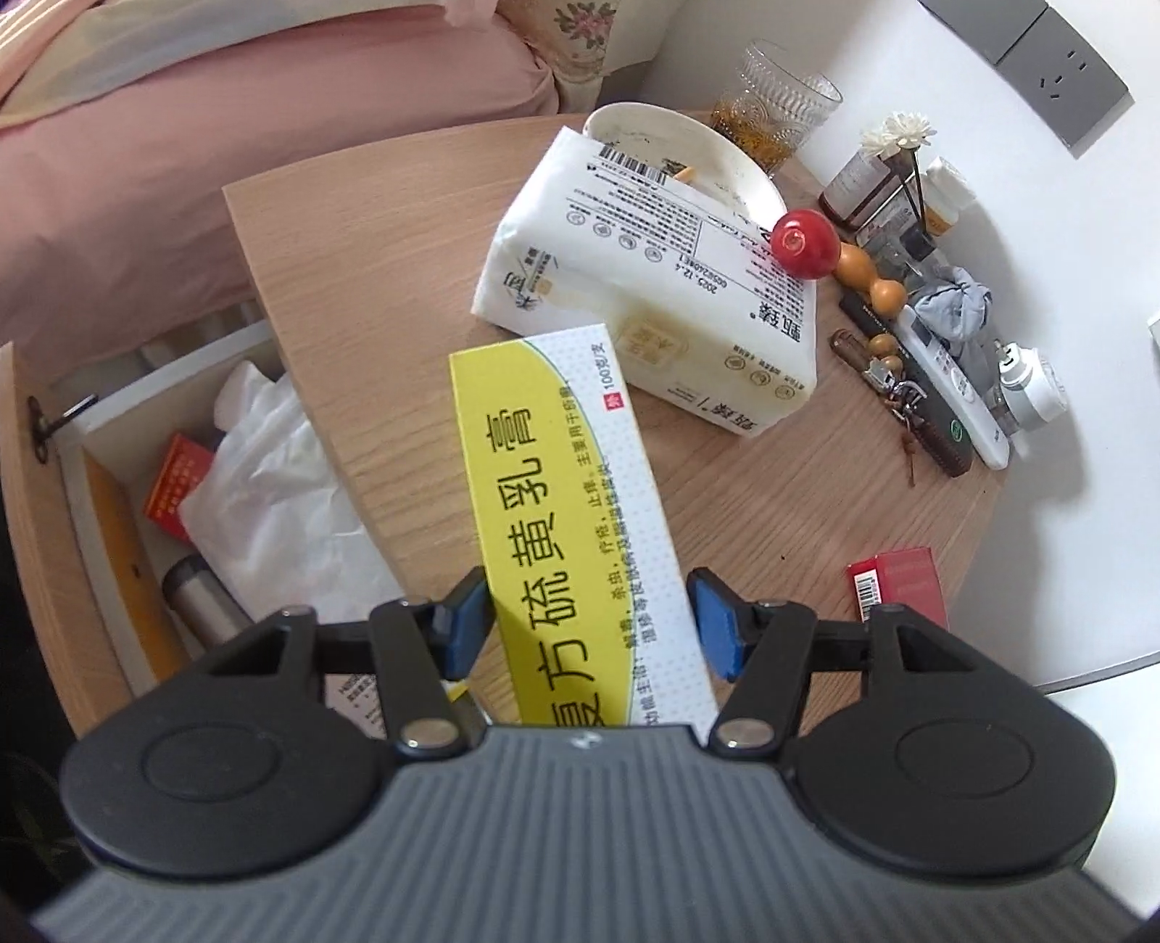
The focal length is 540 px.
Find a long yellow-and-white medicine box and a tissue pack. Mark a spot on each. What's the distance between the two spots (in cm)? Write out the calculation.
Long yellow-and-white medicine box: at (552, 479), depth ≈ 12.5 cm
Tissue pack: at (653, 291), depth ≈ 18.5 cm
Gap across the image ≈ 7.1 cm
Depth gap = 18.5 - 12.5 = 6.0 cm
Straight-line distance = sqrt(gap across the image^2 + depth gap^2) = sqrt(7.1^2 + 6.0^2) = 9.3 cm
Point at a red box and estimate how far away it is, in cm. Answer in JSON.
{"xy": [178, 479], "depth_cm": 24.8}
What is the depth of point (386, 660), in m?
0.073
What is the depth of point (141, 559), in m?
0.231
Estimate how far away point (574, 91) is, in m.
0.450
